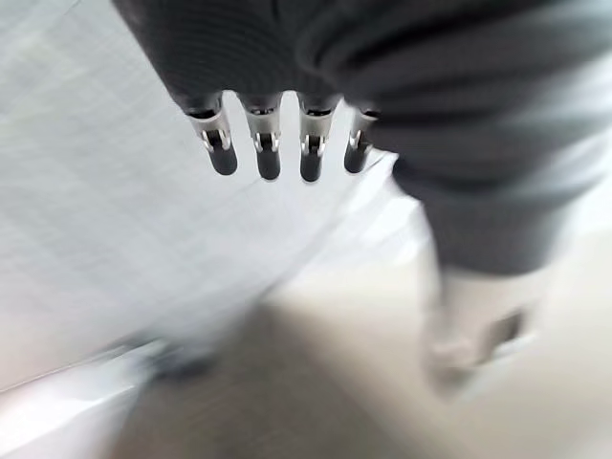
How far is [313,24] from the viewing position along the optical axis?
1.95 inches

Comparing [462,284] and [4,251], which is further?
[4,251]

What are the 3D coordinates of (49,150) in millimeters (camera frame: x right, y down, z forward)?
(-484, -177, 550)

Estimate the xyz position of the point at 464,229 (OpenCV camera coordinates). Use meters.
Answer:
(0.039, -0.004, 0.076)

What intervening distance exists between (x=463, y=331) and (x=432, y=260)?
5.4 centimetres

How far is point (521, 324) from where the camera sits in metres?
0.143

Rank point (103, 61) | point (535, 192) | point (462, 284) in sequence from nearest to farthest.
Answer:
point (535, 192) → point (462, 284) → point (103, 61)

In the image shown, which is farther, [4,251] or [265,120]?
[4,251]

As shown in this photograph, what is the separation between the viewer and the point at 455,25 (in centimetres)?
3.9

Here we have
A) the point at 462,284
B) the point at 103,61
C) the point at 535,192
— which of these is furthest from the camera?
the point at 103,61

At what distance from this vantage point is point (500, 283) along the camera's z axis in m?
0.118

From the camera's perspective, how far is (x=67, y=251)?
1.948ft

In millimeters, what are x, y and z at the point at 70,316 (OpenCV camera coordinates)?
(-491, 143, 609)

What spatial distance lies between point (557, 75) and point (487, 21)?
14 millimetres

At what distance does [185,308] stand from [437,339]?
2.042 ft

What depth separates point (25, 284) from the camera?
22.78 inches

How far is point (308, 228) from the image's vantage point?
0.751 m

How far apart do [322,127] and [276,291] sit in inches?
23.98

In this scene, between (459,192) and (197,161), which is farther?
(197,161)

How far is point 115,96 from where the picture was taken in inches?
22.11

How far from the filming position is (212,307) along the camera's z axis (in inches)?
27.27

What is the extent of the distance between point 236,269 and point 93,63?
46.8 centimetres

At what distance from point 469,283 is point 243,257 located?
24.47 inches
